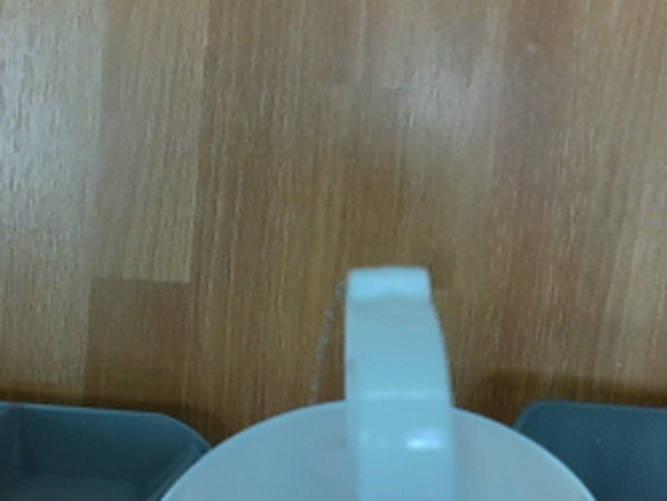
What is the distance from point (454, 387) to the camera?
0.232m

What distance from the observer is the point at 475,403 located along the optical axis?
233mm

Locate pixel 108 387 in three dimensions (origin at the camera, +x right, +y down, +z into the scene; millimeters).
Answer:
(-63, 38, 231)

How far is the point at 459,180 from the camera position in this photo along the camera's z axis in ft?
0.742

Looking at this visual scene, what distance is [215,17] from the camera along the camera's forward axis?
221 mm

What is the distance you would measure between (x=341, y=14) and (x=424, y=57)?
0.025 m

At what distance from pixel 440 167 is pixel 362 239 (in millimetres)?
29

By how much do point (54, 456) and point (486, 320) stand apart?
12.2 centimetres

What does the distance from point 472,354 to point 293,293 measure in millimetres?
54

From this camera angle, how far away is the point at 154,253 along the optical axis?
22.8 centimetres

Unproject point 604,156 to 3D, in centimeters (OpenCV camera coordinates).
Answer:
(7.4, -2.6, 22.6)

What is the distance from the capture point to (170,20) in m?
0.221

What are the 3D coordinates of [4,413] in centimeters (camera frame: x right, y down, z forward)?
(-8.4, 4.2, 21.0)

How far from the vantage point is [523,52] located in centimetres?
22.3

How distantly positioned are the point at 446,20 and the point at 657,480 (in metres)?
0.134

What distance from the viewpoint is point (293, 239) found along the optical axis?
0.228 meters

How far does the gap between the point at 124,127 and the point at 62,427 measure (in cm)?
8.2

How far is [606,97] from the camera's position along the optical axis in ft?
0.736
